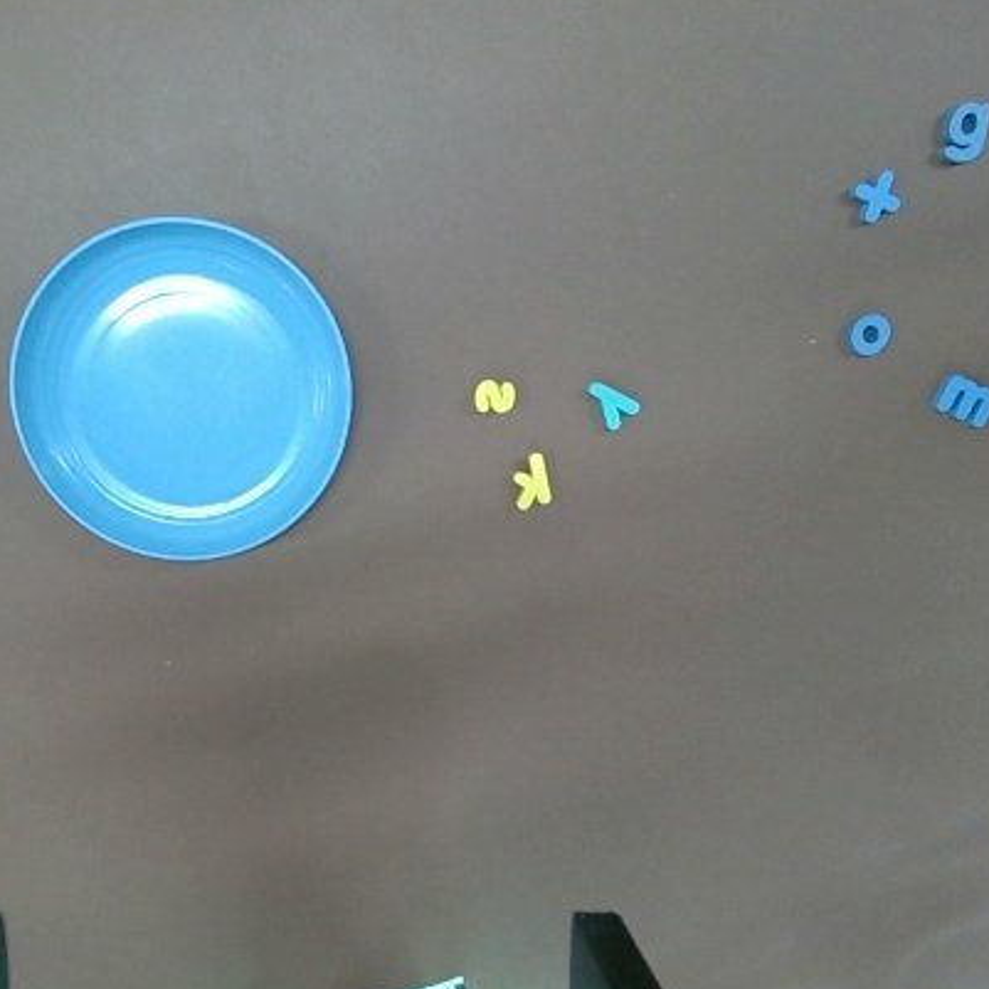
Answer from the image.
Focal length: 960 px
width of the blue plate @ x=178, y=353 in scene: 19.6 centimetres.
